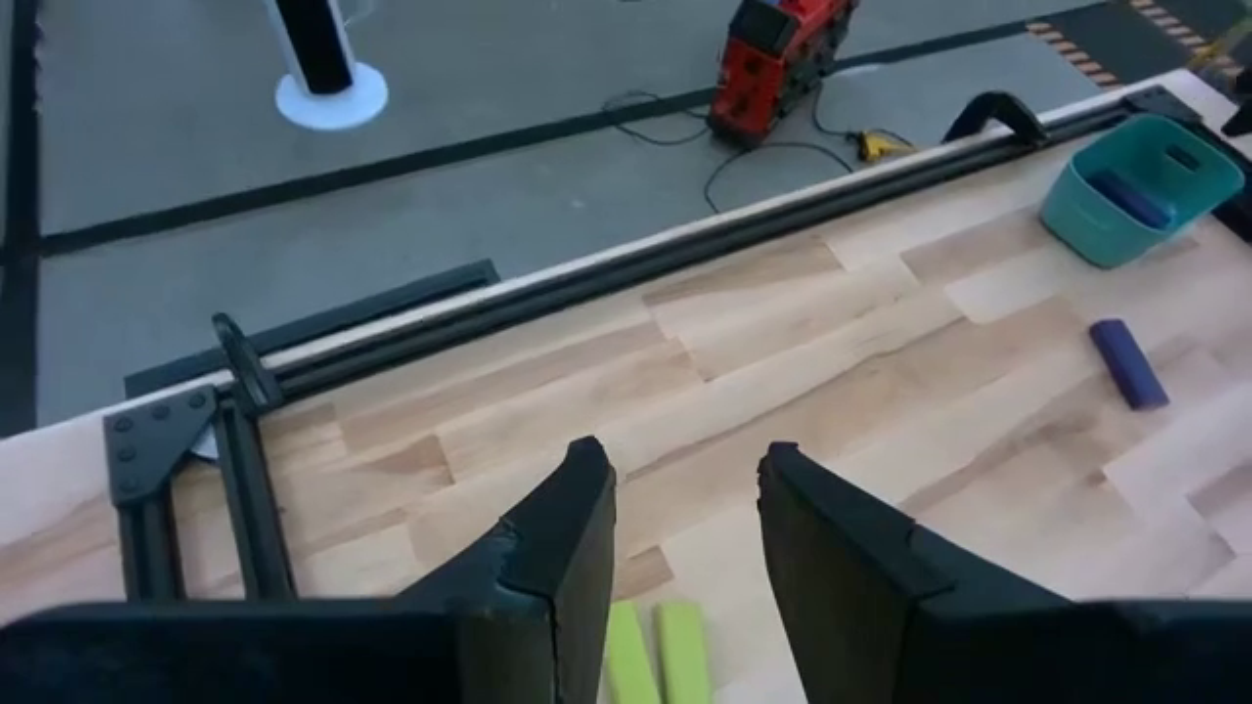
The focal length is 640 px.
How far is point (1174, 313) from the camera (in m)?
0.541
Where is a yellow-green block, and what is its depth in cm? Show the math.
Location: (679, 622)
Edge pixels: (659, 656), (705, 650)
Size in pixels = √((705 − 659)² + (656 − 650)²) = 46 px
Actual size ≈ 2.7 cm
Depth = focal length × actual size / size in pixels = 640 × 2.7 / 46 = 37.6 cm
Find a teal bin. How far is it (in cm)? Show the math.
Location: (1145, 178)
Edge pixels: (1058, 238), (1203, 141)
Size in pixels = √((1203 − 1058)² + (238 − 141)²) = 174 px
Actual size ≈ 16.4 cm
Depth = focal length × actual size / size in pixels = 640 × 16.4 / 174 = 60.3 cm
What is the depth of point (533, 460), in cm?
41.7
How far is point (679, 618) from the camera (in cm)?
36.5
